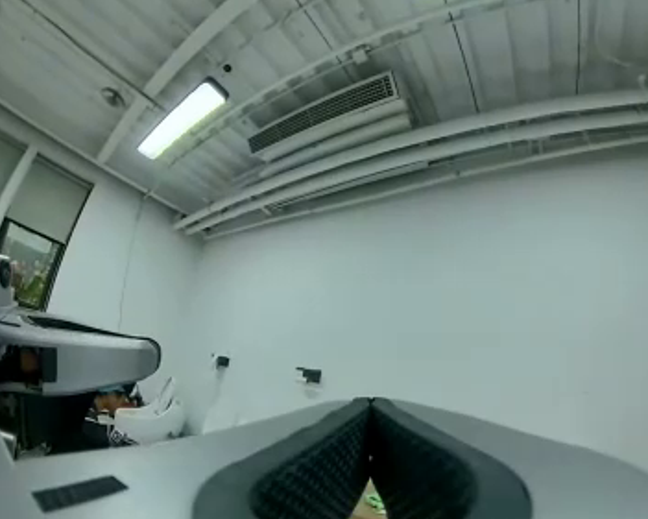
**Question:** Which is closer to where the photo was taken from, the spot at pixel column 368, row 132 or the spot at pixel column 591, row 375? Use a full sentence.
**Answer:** Looking at the spot at pixel column 368, row 132 and the spot at pixel column 591, row 375, what sits nearer the lens is the spot at pixel column 591, row 375.

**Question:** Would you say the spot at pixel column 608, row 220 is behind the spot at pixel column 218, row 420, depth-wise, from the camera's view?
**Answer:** nope

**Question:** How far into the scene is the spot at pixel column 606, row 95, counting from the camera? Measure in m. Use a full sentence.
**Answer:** The spot at pixel column 606, row 95 sits 0.90 m from the camera.

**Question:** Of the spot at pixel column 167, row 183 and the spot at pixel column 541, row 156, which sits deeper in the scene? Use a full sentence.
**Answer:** Comparing the spot at pixel column 167, row 183 with the spot at pixel column 541, row 156, the object at greater depth is the spot at pixel column 167, row 183.

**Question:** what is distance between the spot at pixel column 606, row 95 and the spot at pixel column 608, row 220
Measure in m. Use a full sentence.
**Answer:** The segment joining the spot at pixel column 606, row 95 and the spot at pixel column 608, row 220 has a length of 0.72 m.

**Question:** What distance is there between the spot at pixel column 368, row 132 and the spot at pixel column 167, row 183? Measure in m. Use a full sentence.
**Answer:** From the spot at pixel column 368, row 132 to the spot at pixel column 167, row 183 it is 2.59 m.

